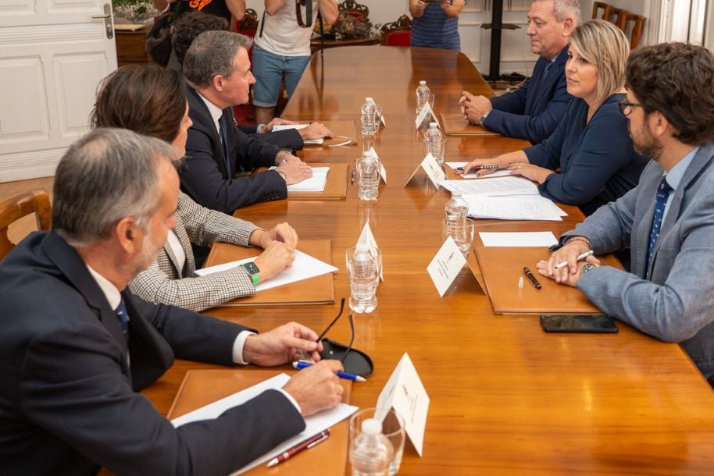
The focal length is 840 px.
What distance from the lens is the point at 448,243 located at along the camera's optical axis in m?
2.08

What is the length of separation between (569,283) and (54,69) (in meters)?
4.89

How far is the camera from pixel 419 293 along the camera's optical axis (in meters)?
2.04

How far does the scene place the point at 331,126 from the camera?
13.0 ft

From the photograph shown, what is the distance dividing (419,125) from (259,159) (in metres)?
0.85

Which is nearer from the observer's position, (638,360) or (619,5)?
(638,360)

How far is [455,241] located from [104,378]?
1299 mm

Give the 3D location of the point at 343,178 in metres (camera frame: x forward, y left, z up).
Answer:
(3.04, 0.05, 0.22)

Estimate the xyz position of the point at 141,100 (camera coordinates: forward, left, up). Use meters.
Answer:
(2.15, 0.54, 0.35)

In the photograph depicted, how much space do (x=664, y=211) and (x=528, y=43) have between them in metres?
7.65

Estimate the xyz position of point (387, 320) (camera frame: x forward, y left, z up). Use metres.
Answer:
(1.89, -0.07, -0.18)

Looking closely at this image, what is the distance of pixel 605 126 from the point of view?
2770mm

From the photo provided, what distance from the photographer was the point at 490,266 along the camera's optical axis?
216 centimetres

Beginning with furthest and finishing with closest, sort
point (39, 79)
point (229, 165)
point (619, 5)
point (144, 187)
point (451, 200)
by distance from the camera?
point (619, 5)
point (39, 79)
point (229, 165)
point (451, 200)
point (144, 187)

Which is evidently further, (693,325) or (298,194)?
(298,194)

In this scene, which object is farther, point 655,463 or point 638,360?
point 638,360

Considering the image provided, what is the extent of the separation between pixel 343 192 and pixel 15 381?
1.70m

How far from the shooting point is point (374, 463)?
1.23 meters

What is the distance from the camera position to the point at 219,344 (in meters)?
1.70

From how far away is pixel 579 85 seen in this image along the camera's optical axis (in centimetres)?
291

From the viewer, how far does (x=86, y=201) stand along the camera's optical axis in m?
1.31

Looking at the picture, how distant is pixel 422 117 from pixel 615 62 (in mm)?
1159

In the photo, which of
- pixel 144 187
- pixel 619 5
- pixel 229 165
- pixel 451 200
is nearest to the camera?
pixel 144 187
